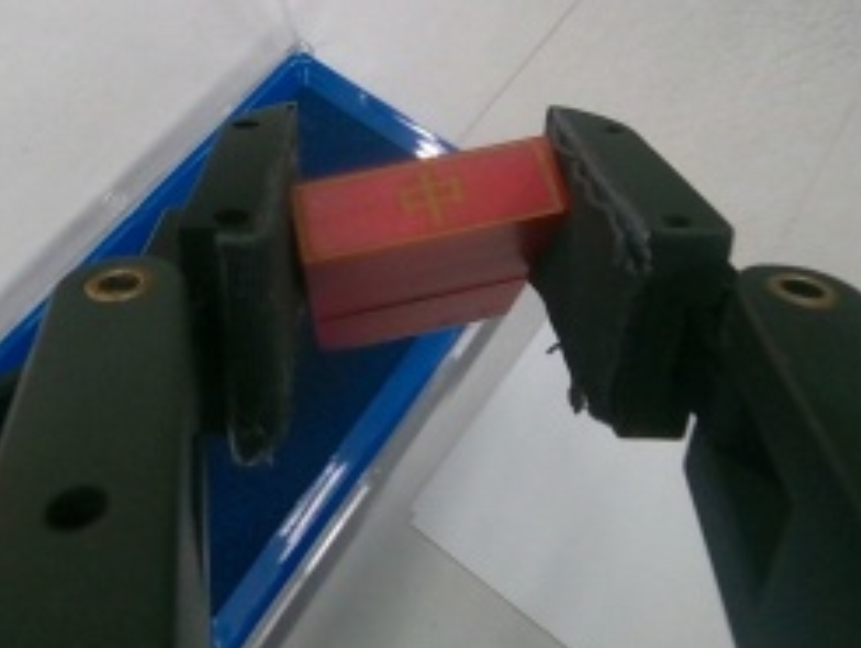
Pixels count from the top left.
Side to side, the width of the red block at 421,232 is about 3.4 centimeters.
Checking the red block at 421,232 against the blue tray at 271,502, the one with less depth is the red block.
